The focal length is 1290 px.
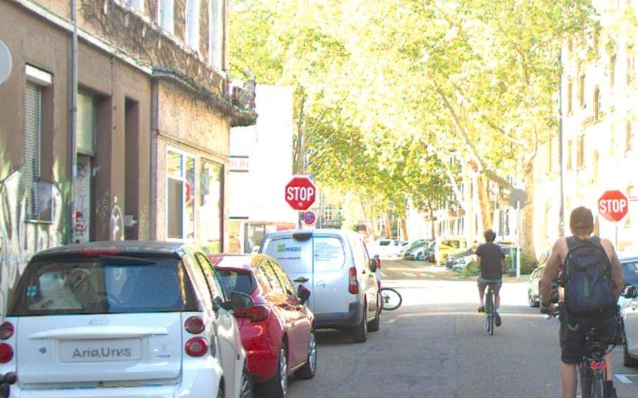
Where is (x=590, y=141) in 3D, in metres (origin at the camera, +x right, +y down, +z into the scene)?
(14.44, -2.96, 67.84)

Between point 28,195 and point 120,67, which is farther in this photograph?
point 120,67

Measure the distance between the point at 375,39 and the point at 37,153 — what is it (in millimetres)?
40384

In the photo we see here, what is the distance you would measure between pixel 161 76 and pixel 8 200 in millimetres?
7900

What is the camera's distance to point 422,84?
57.9 metres

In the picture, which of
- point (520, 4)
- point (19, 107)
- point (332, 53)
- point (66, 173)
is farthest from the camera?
point (332, 53)

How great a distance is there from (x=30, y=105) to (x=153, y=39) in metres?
6.53

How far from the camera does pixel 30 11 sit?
18482mm

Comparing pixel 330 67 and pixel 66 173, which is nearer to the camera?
pixel 66 173

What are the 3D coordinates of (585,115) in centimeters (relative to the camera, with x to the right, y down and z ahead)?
(1437, -436, 6883)

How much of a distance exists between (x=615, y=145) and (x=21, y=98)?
48.6 metres

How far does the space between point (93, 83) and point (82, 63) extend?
0.61 metres

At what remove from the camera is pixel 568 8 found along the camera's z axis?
53798 mm

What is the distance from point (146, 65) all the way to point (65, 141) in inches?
186

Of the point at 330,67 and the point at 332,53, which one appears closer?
the point at 332,53

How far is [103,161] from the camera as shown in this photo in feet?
74.2

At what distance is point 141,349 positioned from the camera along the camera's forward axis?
892 cm

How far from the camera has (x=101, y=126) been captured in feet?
74.4

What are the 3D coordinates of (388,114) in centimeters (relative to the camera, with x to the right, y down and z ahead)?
(335, -384, 6171)

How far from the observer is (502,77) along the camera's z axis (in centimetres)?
6024

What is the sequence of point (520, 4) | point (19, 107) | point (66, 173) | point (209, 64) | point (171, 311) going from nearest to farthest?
point (171, 311) → point (19, 107) → point (66, 173) → point (209, 64) → point (520, 4)

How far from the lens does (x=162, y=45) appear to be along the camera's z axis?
25991mm

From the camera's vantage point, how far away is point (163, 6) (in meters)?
27.0
